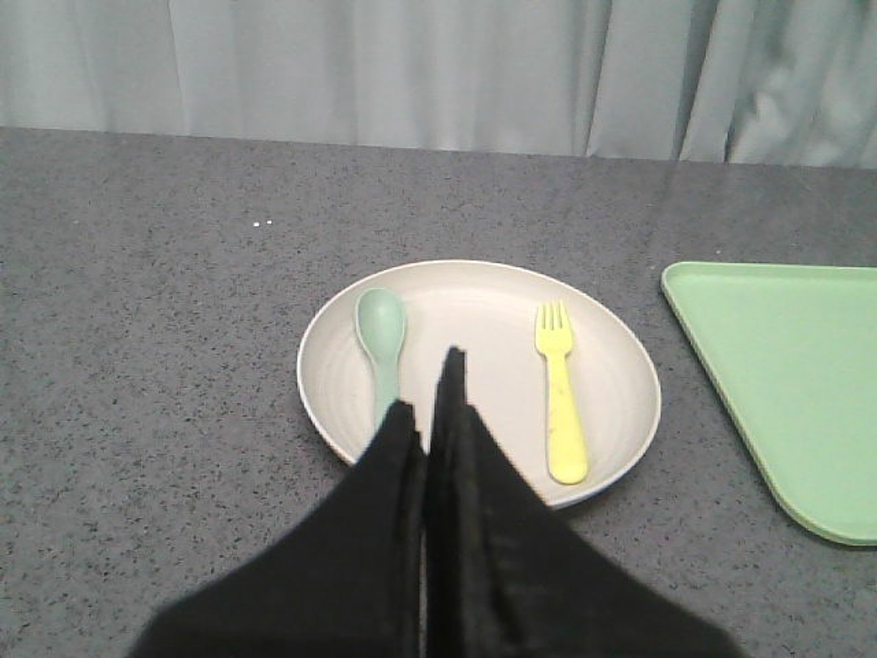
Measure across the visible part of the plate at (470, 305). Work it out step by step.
True span ≈ 22.3 cm
Opposite edges: (303, 337), (659, 413)
Span in pixels = sqrt((659 - 303)^2 + (413 - 337)^2) = 364 px
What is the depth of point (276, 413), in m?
0.417
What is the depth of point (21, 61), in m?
0.679
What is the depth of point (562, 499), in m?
0.354
